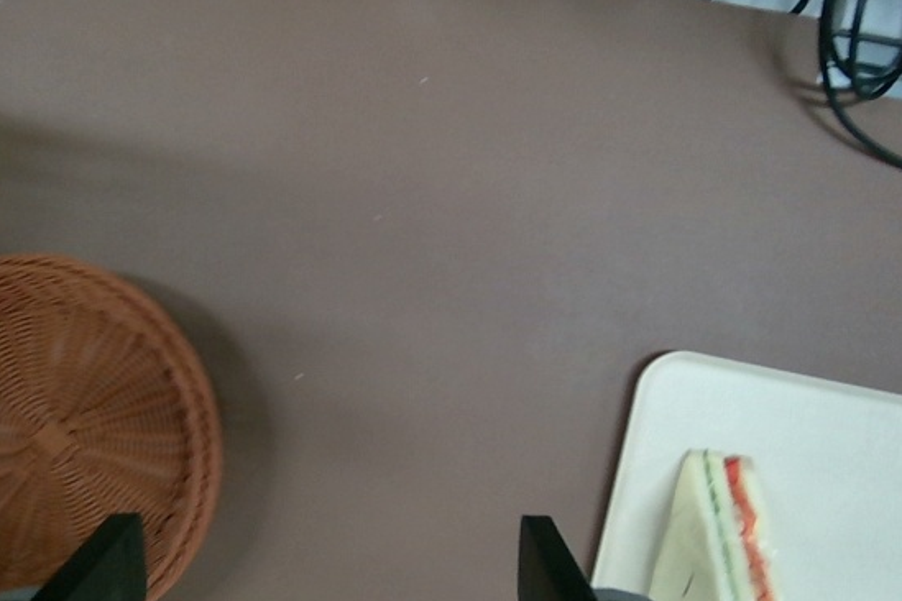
Along the gripper's pointing direction, the basket at column 27, row 429 lies ahead of the fingertips by 0.340 metres.
For the fingers to line up with the basket at column 27, row 429, the hand should shift 0.275 metres left.
